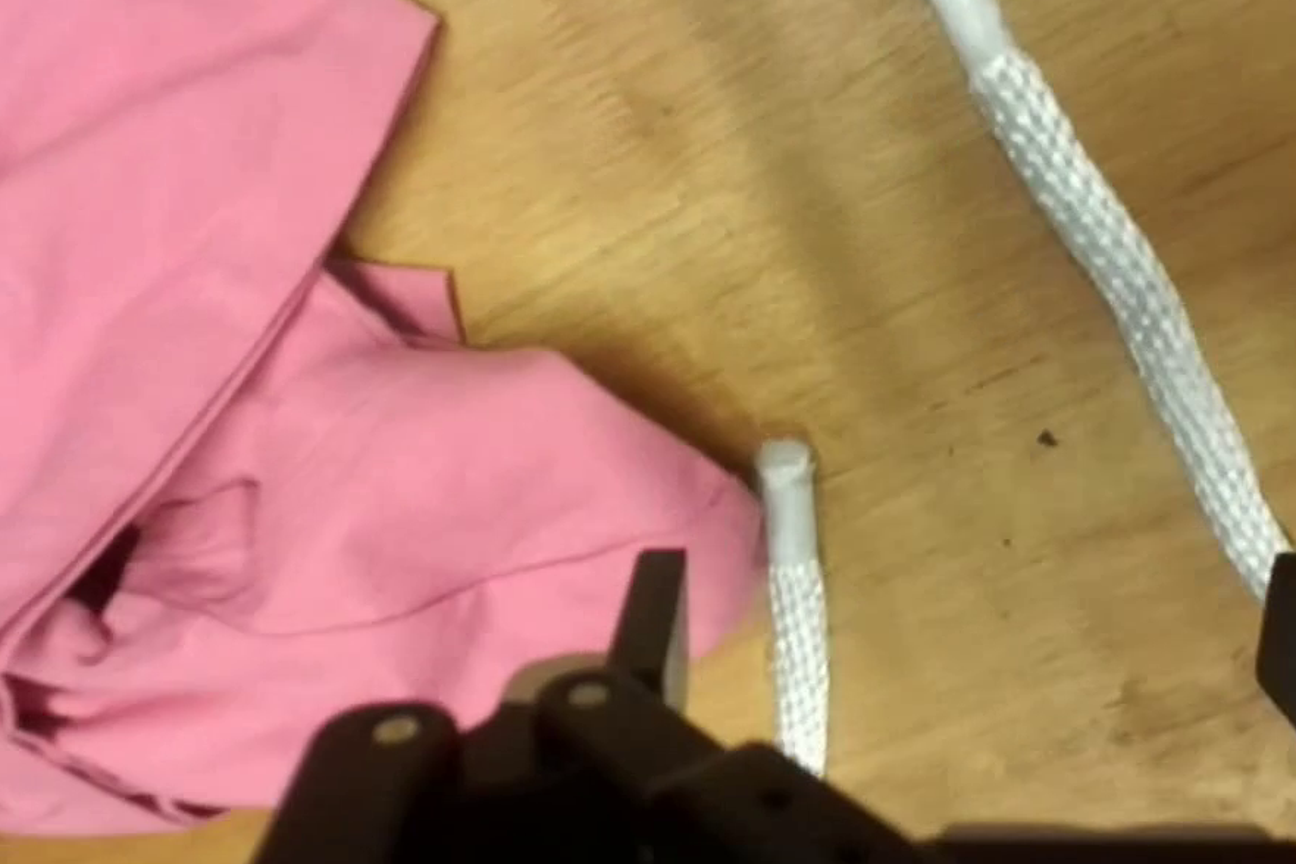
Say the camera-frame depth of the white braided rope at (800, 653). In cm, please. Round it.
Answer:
27
